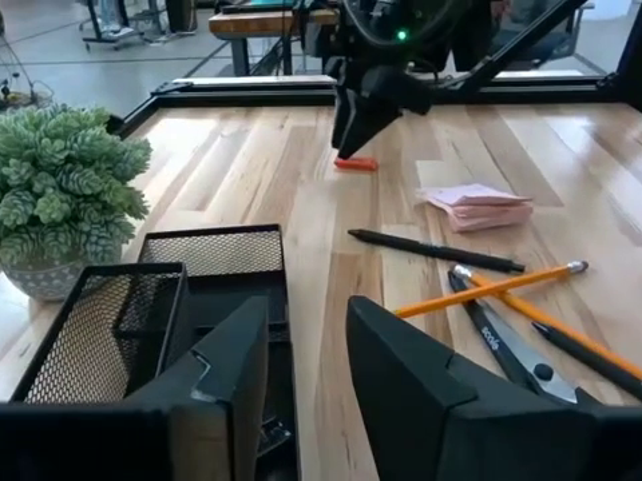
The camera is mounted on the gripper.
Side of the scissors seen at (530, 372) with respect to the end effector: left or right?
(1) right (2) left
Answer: 1
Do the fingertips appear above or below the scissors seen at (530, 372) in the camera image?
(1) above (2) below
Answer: 1
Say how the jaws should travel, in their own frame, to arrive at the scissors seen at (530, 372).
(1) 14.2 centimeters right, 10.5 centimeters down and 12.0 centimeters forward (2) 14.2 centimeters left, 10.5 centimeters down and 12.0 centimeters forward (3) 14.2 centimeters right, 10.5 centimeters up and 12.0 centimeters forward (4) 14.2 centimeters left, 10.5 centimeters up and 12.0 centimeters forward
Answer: 1
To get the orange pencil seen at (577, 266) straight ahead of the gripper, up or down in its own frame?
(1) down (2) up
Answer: 1
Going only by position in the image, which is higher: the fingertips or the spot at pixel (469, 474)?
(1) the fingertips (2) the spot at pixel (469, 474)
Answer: 1
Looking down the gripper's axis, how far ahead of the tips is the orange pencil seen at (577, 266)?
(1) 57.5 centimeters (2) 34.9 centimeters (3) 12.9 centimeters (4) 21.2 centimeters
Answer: 4
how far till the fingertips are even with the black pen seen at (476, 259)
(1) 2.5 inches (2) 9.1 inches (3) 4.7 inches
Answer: 2
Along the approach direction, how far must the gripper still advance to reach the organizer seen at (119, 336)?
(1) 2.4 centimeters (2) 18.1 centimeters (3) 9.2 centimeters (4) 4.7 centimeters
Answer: 3
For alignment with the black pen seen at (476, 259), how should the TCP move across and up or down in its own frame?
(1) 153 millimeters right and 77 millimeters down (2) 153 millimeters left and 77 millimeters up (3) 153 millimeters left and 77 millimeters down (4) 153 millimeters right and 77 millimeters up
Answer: 1
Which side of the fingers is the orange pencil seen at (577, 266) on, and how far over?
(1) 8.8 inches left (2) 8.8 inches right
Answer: 2
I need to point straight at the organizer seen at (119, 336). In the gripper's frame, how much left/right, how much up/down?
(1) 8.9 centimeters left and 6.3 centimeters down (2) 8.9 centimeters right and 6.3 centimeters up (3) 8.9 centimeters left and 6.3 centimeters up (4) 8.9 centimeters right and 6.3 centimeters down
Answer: 1
